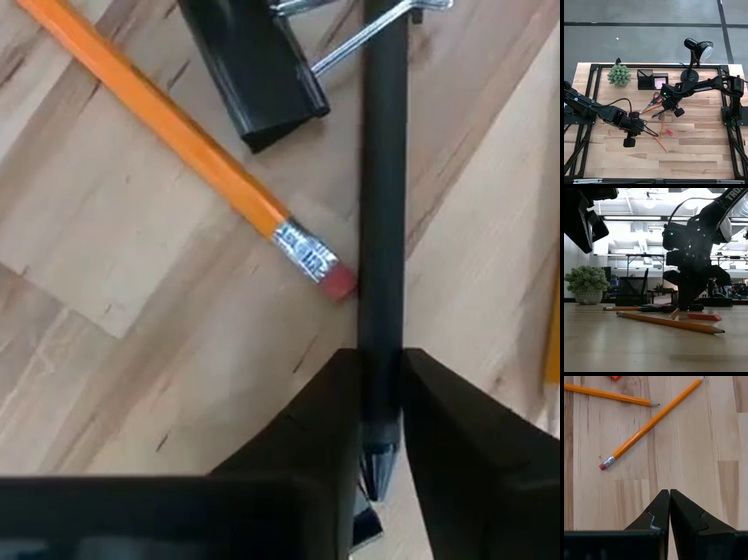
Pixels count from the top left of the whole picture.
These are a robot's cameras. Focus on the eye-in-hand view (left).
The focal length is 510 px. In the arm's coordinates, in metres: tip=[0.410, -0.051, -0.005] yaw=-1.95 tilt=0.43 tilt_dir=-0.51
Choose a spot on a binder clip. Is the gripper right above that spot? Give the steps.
Binder clip: at (246, 70)
Spot straight below the gripper: (386, 367)
Offset right in the picture ≈ -0.030 m
Offset up in the picture ≈ 0.061 m
Picture right, in the arm's axes = (cos(yaw), sin(yaw)) = (cos(-1.95), sin(-1.95)) = (-0.370, -0.929)
Picture up, in the arm's axes = (-sin(yaw), cos(yaw)) = (0.929, -0.370)
Move = offset right × picture right + offset up × picture up = -0.030 × (-0.370, -0.929) + 0.061 × (0.929, -0.370) = (0.068, 0.005) m
Target = tip + move = (0.410, -0.051) + (0.068, 0.005) = (0.478, -0.046) m
Distance to move = √(0.068² + 0.005²) = 0.068 m
Lined up (within 0.02 m)? 0.068 ≥ 0.02, so no
